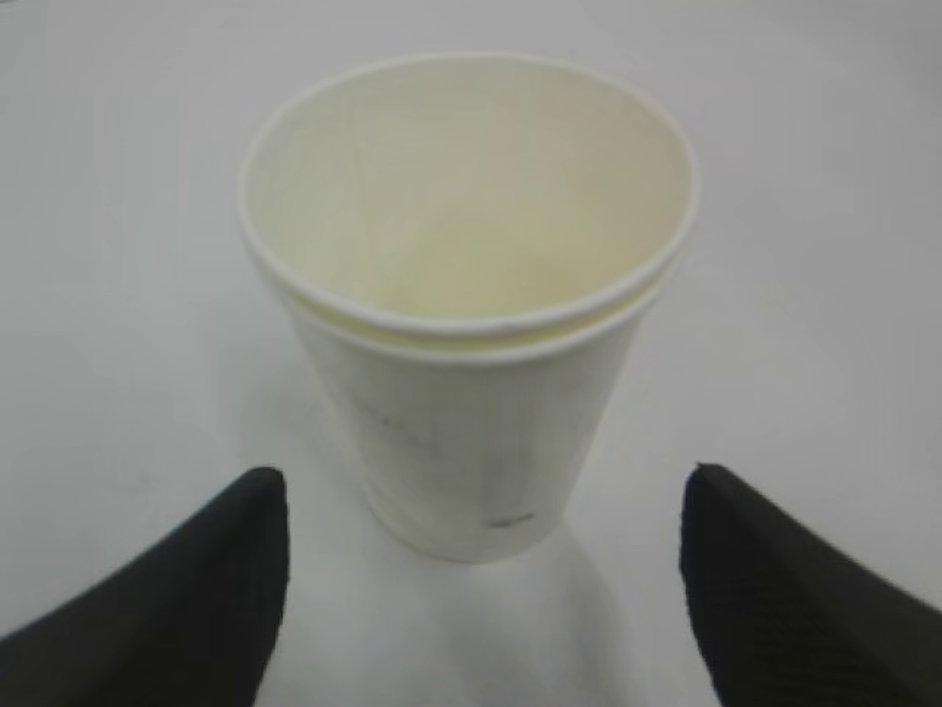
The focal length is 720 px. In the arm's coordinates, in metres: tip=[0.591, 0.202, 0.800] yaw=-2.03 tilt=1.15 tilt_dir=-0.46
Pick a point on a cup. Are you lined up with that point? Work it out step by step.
Cup: at (465, 221)
Spot straight below the gripper: (484, 520)
Gap right in the image ~ -0.005 m
Gap up in the image ~ 0.070 m
Image right, in the arm's axes = (cos(yaw), sin(yaw)) = (cos(-2.03), sin(-2.03)) = (-0.443, -0.896)
Image up, in the arm's axes = (-sin(yaw), cos(yaw)) = (0.896, -0.443)
Move = gap right * image right + gap up * image up = -0.005 * (-0.443, -0.896) + 0.070 * (0.896, -0.443) = (0.065, -0.027) m
Target = tip + move = (0.591, 0.202) + (0.065, -0.027) = (0.656, 0.175) m
Length of the move = sqrt(0.065**2 + (-0.027)**2) = 0.070 m
Lined up (within 0.02 m)? 0.070 >= 0.02, so no
